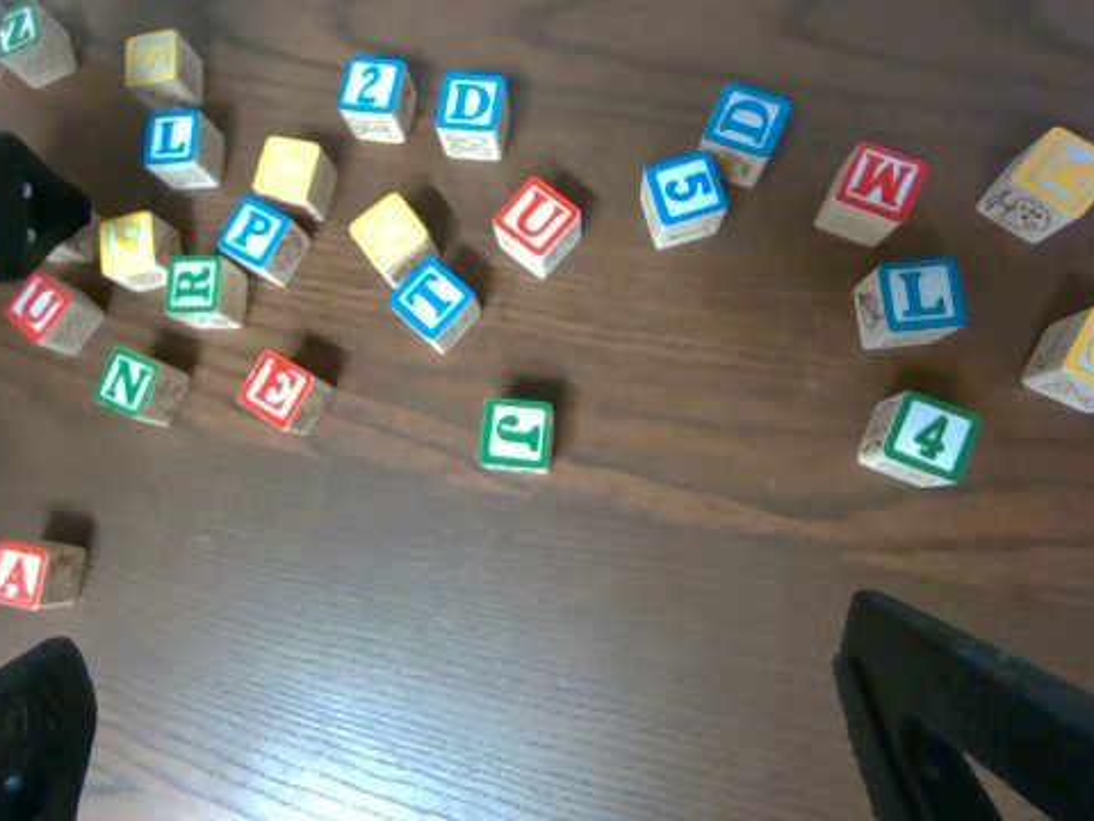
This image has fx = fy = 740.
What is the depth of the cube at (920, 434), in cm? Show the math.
Real size ≈ 3.4 cm
Endpoints: (905, 479), (933, 399)
Size in pixels = √((933 - 905)² + (479 - 399)²) = 85 px
Distance from the camera = focal length × real size / size in pixels = 740 × 3.4 / 85 = 29.6 cm
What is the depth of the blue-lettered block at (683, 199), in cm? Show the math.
Real size ≈ 3.5 cm
Endpoints: (646, 211), (724, 187)
Size in pixels = √((724 - 646)² + (211 - 187)²) = 82 px
Distance from the camera = focal length × real size / size in pixels = 740 × 3.5 / 82 = 31.6 cm
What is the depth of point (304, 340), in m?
0.387
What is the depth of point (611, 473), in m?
0.347
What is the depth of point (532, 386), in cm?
36.1
